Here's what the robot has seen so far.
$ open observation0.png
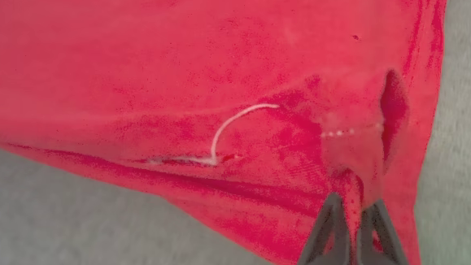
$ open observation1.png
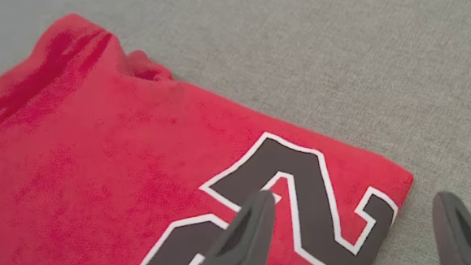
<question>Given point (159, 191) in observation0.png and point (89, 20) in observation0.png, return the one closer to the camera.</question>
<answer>point (159, 191) in observation0.png</answer>
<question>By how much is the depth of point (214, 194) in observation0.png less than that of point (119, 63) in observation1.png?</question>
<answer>9.9 centimetres</answer>
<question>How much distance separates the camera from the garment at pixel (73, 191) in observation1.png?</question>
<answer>20.1 centimetres</answer>
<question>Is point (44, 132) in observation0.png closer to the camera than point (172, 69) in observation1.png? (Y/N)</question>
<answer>Y</answer>
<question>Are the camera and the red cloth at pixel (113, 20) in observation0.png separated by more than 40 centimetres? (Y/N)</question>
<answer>N</answer>
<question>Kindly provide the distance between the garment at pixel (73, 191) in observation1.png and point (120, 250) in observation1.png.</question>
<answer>4.2 centimetres</answer>
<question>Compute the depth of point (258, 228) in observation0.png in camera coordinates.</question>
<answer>13.8 centimetres</answer>
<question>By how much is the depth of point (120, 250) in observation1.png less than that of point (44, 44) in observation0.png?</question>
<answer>3.2 centimetres</answer>
